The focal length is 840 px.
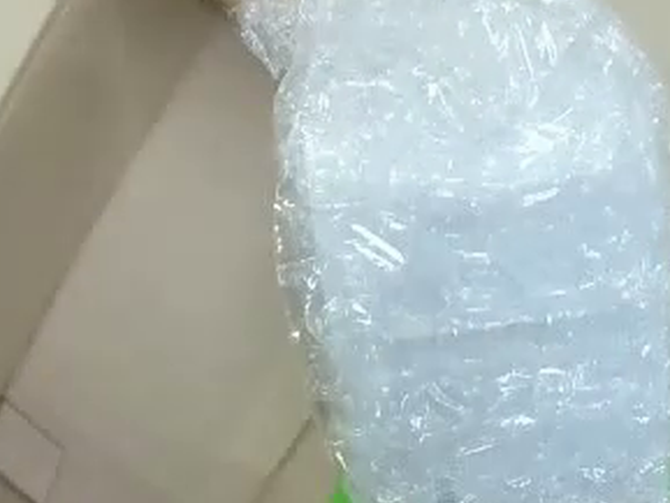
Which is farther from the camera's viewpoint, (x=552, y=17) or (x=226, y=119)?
(x=226, y=119)

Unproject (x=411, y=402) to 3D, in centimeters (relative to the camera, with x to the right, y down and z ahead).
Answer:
(1.0, 2.1, 11.4)

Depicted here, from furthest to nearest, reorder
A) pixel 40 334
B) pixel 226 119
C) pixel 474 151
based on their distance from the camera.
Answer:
pixel 40 334 > pixel 226 119 > pixel 474 151

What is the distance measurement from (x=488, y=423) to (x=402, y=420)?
0.039 feet

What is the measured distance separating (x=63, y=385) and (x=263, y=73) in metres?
0.165

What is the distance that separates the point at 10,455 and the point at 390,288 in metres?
0.324

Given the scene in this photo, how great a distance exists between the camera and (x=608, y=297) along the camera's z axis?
10.8 cm

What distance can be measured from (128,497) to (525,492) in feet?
0.945

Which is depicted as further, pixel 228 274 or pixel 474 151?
pixel 228 274

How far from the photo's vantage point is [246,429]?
35.1cm

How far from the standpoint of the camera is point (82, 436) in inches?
14.43

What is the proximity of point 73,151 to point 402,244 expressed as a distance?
0.228 meters

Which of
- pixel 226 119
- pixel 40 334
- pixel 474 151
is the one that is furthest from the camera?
pixel 40 334

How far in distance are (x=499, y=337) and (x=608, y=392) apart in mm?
18

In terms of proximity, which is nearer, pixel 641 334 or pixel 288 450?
pixel 641 334

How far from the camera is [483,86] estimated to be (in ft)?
0.351

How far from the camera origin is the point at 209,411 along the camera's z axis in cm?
35.3

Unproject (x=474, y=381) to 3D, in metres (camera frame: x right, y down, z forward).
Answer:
(0.019, 0.018, 0.112)

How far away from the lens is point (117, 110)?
1.030ft

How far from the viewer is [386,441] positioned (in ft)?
0.379

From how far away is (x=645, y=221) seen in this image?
106 millimetres

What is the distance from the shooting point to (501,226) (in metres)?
0.106

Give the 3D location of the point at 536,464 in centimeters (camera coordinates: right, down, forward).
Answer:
(2.8, 3.0, 11.4)
